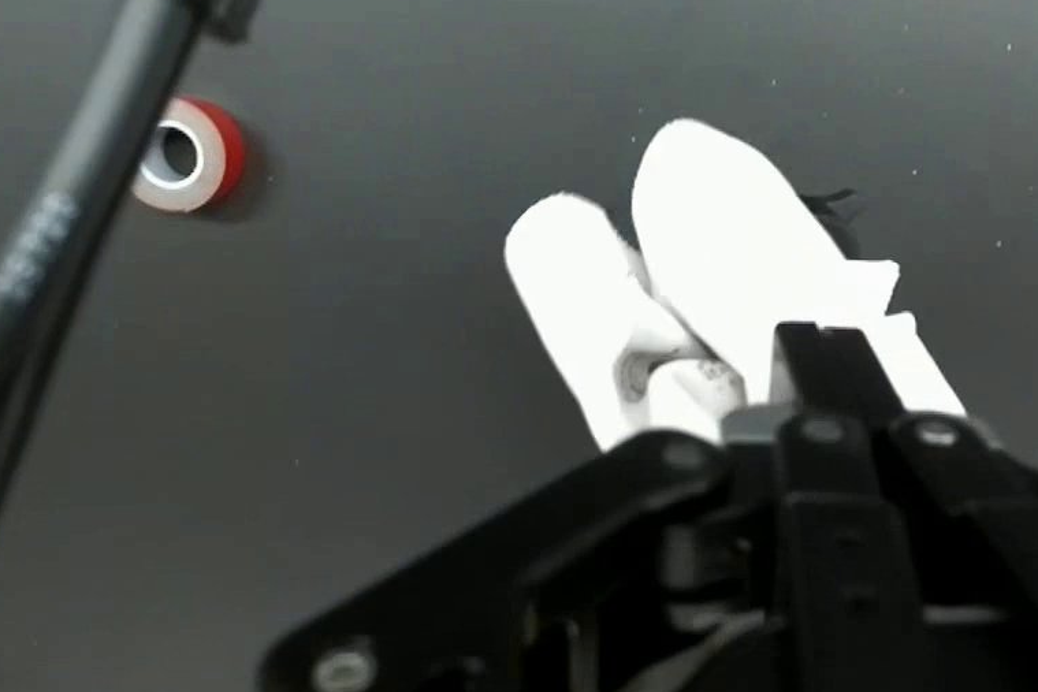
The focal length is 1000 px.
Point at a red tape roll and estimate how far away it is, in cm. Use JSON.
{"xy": [179, 189], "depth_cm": 46.9}
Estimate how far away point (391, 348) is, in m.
0.51
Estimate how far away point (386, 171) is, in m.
0.49
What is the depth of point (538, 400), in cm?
51.9
